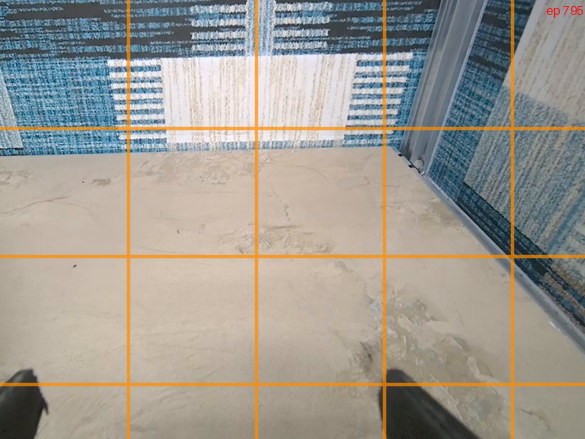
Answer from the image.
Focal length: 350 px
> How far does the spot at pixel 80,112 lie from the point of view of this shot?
Maybe 42.2 cm.
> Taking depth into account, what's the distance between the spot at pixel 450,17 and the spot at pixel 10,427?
The distance is about 53.0 cm.
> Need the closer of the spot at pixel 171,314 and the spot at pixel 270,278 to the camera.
The nearer one is the spot at pixel 171,314.
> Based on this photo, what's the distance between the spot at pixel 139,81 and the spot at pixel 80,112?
Estimated: 9.5 cm.
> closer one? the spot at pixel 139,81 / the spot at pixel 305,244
The spot at pixel 305,244, by the look of it.
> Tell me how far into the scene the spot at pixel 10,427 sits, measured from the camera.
The camera is 7.1 cm from the spot at pixel 10,427.
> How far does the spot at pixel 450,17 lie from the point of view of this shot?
That's 45.5 cm.
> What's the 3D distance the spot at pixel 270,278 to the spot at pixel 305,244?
Estimated: 5.4 cm.
